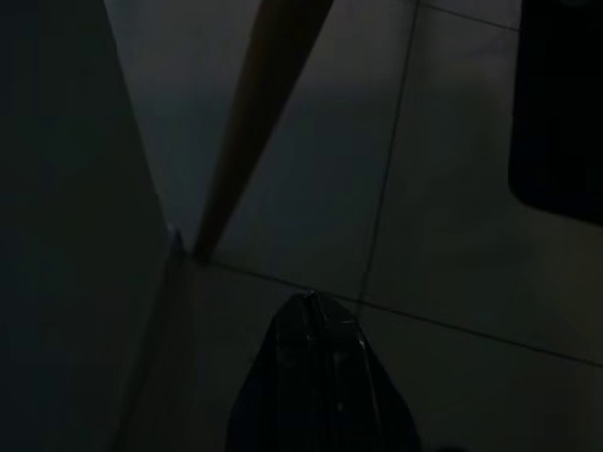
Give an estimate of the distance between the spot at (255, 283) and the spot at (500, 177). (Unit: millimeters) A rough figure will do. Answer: 482
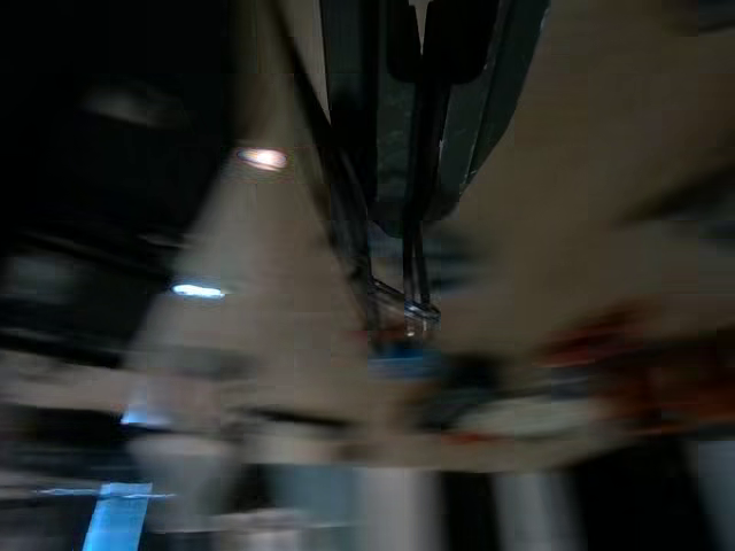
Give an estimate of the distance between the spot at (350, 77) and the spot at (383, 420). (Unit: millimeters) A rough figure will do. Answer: 750
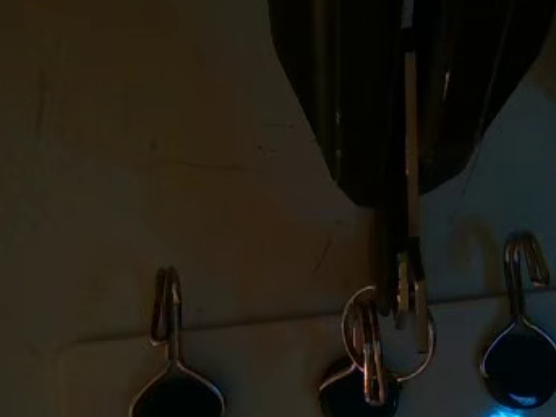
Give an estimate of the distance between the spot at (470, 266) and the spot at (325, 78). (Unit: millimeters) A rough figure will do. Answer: 84
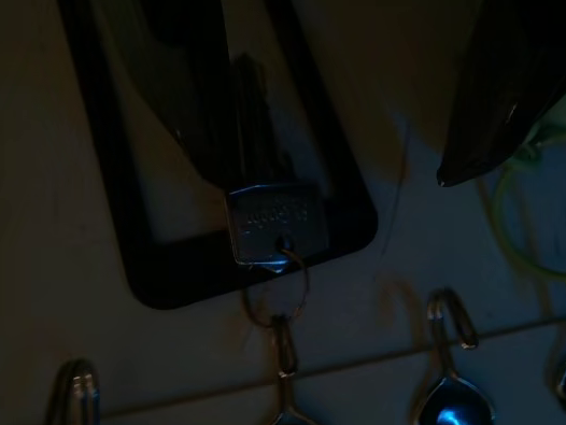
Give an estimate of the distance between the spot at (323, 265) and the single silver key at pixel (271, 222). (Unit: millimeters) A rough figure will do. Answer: 23
